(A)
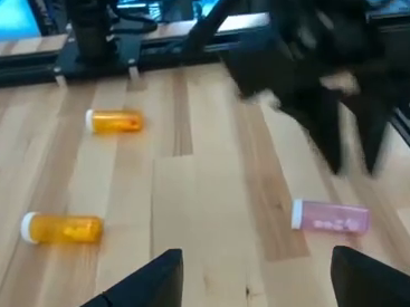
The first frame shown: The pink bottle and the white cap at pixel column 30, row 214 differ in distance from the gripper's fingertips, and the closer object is the pink bottle.
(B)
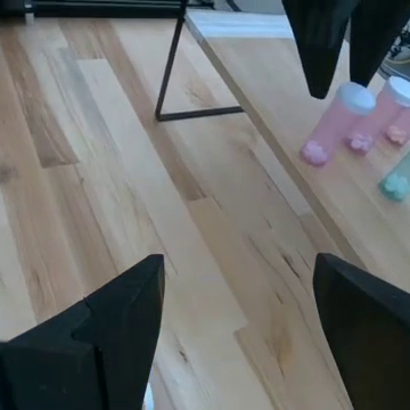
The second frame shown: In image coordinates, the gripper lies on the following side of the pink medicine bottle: left.
